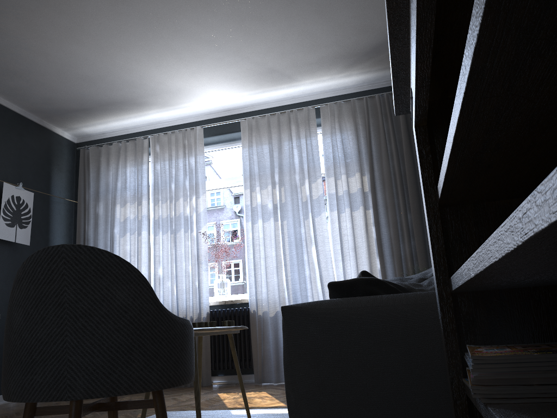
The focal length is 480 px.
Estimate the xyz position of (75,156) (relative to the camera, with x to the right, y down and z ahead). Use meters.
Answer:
(-2.53, -0.75, 6.03)

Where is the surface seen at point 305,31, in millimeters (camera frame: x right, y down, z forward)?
(238, -1602, 4181)

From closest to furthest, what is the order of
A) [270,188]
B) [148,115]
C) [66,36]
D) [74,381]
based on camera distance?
[74,381]
[66,36]
[270,188]
[148,115]

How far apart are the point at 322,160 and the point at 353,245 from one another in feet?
3.79

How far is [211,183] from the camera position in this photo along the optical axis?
18.6 feet

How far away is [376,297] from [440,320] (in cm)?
27

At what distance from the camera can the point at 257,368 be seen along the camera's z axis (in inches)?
186

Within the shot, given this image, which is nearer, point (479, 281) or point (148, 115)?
point (479, 281)

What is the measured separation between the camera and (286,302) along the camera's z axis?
188 inches

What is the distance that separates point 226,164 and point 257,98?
0.87 metres

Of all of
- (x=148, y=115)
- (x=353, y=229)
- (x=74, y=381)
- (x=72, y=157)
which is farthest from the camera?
(x=72, y=157)

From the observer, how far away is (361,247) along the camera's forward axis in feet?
15.3

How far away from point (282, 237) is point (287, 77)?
5.34 ft

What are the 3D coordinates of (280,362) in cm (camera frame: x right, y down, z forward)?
(2, 141, 467)

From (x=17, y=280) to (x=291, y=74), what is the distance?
12.7 feet

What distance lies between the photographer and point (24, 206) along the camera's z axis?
4955 millimetres

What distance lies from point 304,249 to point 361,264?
1.93 ft

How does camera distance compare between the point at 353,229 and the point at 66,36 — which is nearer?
the point at 66,36

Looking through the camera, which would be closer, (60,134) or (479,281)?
(479,281)

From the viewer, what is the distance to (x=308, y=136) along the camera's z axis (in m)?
5.03

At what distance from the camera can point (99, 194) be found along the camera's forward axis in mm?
5652

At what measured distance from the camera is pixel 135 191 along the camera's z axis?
5.53 m

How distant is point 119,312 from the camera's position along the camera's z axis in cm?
148
